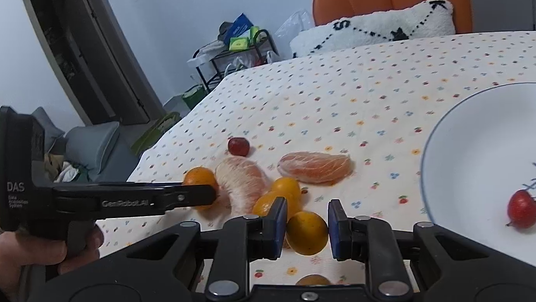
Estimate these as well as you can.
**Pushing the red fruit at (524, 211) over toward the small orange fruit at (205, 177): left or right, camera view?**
left

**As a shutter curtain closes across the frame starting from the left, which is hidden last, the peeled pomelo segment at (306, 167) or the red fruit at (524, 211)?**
the red fruit

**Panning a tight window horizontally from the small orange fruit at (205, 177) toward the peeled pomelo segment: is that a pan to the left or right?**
right

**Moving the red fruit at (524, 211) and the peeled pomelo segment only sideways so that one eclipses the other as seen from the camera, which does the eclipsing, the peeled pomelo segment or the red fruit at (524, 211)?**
the red fruit

